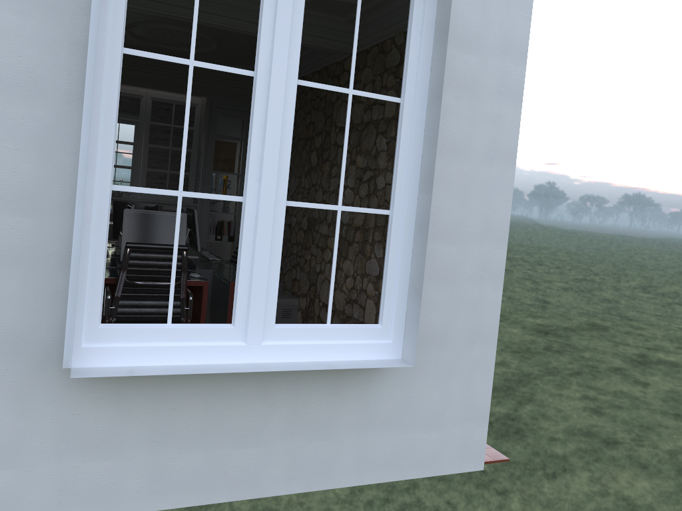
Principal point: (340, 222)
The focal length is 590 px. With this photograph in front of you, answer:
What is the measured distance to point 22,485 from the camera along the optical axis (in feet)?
7.87

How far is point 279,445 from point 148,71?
603cm

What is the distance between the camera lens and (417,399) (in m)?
3.15

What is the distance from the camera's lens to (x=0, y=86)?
2.27 meters

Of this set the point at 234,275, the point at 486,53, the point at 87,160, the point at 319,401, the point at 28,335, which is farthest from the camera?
the point at 234,275

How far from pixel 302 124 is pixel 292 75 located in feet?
12.8

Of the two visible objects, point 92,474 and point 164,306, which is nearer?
point 92,474

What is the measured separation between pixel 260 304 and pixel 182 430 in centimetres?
67

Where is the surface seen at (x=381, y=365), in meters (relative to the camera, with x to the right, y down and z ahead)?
(0.19, 0.67, 2.78)

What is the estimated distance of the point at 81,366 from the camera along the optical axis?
2.33 metres

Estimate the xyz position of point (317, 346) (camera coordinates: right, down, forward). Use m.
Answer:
(-0.11, 0.58, 2.74)

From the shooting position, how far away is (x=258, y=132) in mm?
2569

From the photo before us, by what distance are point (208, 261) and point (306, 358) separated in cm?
321

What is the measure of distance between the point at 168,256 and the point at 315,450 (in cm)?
184

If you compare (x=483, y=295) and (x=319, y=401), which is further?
(x=483, y=295)

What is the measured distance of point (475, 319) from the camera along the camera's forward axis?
10.7 ft

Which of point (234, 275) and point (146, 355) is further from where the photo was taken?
point (234, 275)

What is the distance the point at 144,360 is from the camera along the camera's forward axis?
2.43 metres

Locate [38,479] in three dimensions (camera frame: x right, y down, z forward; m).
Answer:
(-1.24, 1.06, 2.42)

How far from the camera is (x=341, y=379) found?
296 cm

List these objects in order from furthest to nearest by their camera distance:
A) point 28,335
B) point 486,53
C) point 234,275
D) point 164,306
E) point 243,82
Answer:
point 243,82 → point 234,275 → point 164,306 → point 486,53 → point 28,335

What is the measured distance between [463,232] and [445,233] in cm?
11

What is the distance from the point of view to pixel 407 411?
3129 mm
